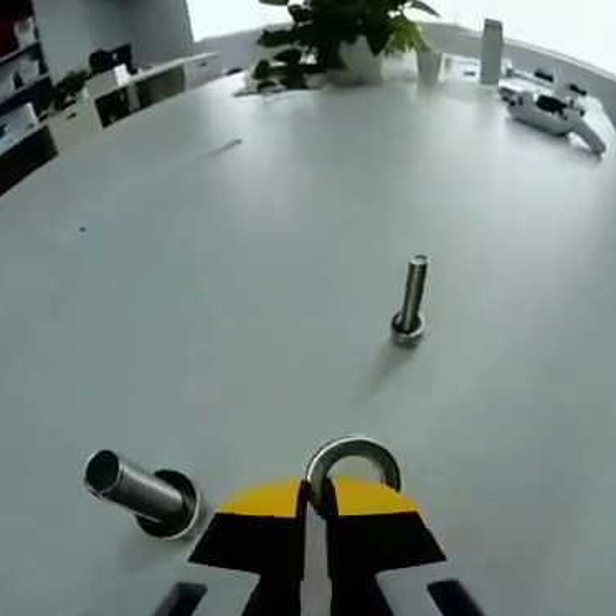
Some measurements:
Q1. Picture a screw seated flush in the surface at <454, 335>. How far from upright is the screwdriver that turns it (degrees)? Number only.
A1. 0

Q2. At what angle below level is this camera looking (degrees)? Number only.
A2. 47

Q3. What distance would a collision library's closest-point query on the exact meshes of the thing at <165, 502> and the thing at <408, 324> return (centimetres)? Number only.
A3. 13

